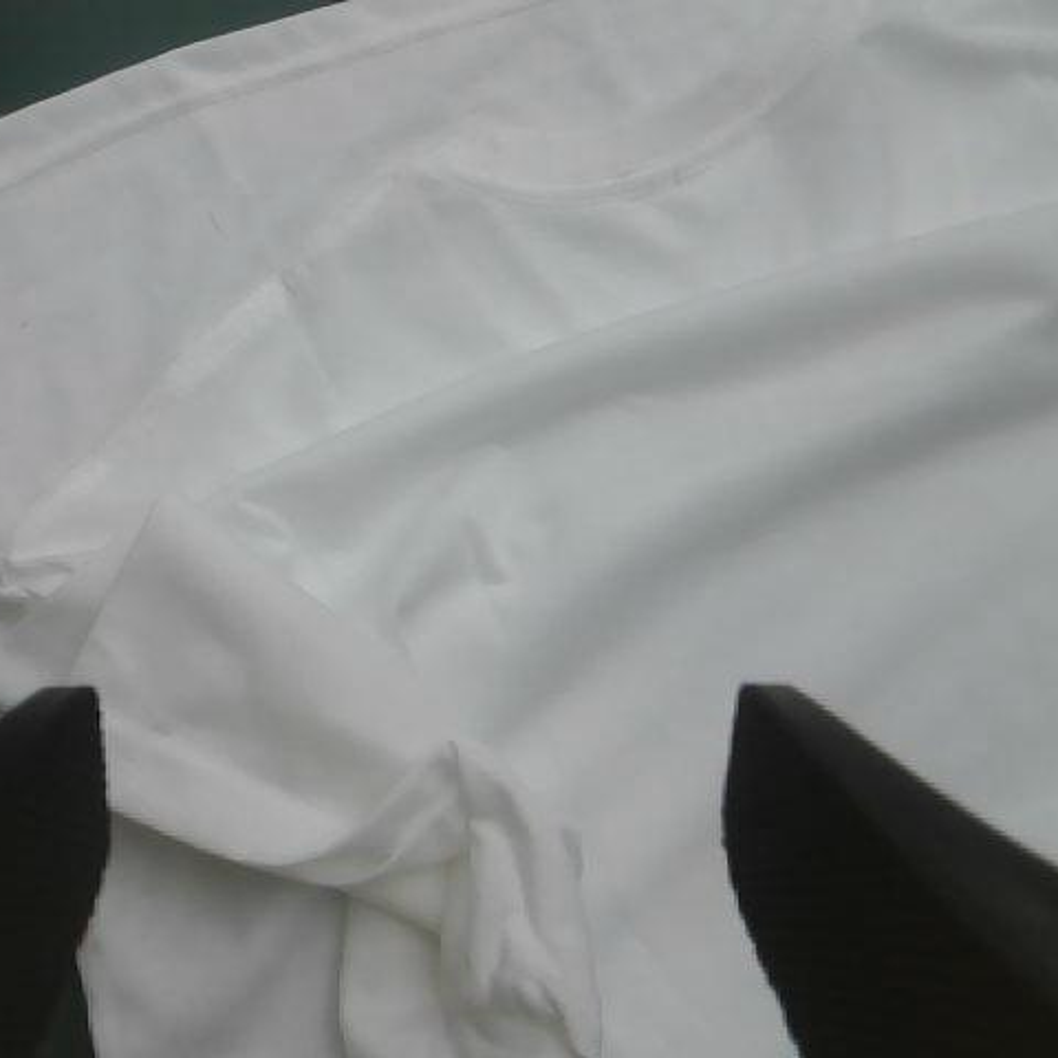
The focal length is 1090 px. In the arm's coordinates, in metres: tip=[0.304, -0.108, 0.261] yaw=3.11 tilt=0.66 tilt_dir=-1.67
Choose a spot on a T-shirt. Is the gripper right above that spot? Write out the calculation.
T-shirt: pixel (708, 441)
Going straight down, the gripper lands at: (392, 791)
Error right in the picture ≈ 0.099 m
Error up in the picture ≈ 0.100 m
Picture right, in the arm's axes = (cos(yaw), sin(yaw)) = (cos(3.11), sin(3.11)) = (-1.000, 0.032)
Picture up, in the arm's axes = (-sin(yaw), cos(yaw)) = (-0.032, -1.000)
Move = error right × picture right + error up × picture up = 0.099 × (-1.000, 0.032) + 0.100 × (-0.032, -1.000) = (-0.102, -0.097) m
Target = tip + move = (0.304, -0.108) + (-0.102, -0.097) = (0.202, -0.205) m
Length of the move = √((-0.102)² + (-0.097)²) = 0.141 m
Lined up (within 0.02 m)? 0.141 ≥ 0.02, so no
